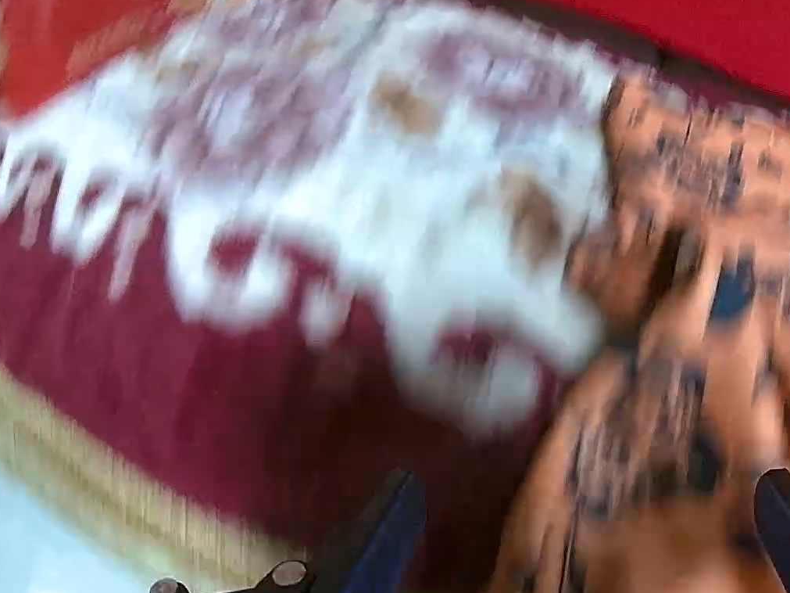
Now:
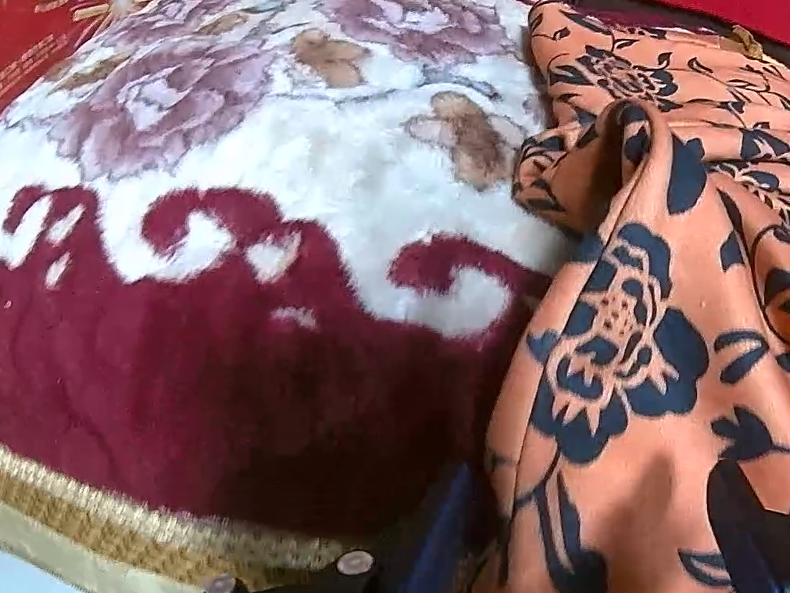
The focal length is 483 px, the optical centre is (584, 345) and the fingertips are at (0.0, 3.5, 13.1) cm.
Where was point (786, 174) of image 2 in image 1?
out of view
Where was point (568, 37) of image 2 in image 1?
[643, 125]
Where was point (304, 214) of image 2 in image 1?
[362, 268]
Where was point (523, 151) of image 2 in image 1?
[581, 237]
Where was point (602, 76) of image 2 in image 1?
[669, 174]
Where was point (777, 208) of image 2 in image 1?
out of view
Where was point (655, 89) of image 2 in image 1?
[720, 193]
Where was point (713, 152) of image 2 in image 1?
[762, 269]
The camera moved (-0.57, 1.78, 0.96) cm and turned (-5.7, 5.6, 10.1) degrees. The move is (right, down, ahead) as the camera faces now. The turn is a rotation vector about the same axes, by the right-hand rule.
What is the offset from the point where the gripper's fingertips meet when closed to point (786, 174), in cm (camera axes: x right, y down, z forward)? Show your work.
Match in image 1: out of view, so can't triangulate
Depth by eye ≈ 22.0 cm
Right of the camera ≈ 10.3 cm
Down from the camera ≈ -8.7 cm
Offset = (right, down, depth) - fingertips = (10.3, -8.7, 22.0) - (0.0, 3.5, 13.1) = (10.3, -12.2, 8.9) cm
Between the fingers? no
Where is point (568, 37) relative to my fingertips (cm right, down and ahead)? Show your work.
Match in image 1: (643, 125)
Lens distortion: too large to triangulate
Depth by eye ≈ 25.4 cm
Right of the camera ≈ -1.0 cm
Down from the camera ≈ -19.0 cm
Offset = (right, down, depth) - fingertips = (-1.0, -19.0, 25.4) - (0.0, 3.5, 13.1) = (-1.0, -22.5, 12.3) cm
Between the fingers? no
